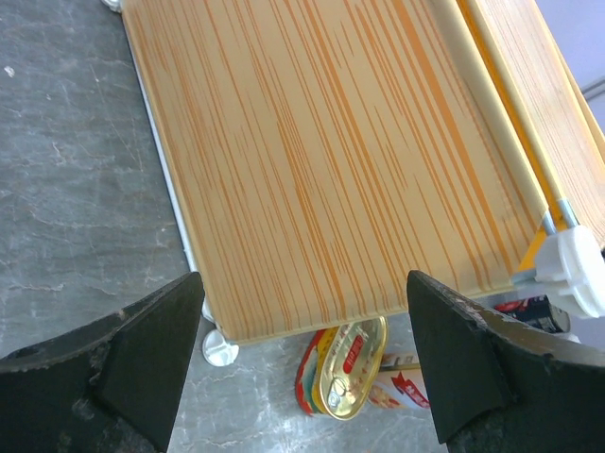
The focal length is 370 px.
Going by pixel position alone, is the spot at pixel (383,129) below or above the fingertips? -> above
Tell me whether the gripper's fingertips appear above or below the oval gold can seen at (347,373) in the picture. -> above
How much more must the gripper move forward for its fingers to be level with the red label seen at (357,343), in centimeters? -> 8.5 centimeters
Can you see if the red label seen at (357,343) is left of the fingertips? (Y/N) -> N
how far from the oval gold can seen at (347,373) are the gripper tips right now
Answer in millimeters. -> 292 millimeters
